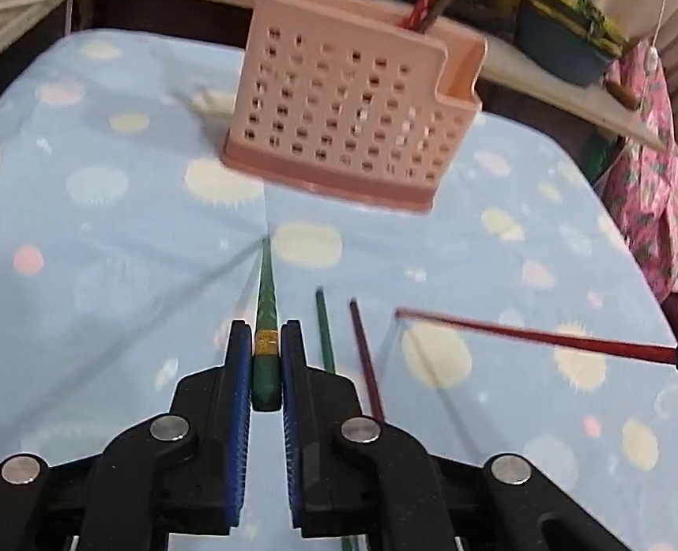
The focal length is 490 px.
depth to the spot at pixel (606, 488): 11 inches
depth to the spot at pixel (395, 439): 3 inches
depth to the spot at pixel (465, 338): 13 inches
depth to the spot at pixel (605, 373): 14 inches
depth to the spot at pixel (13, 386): 8 inches
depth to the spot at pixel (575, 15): 28 inches
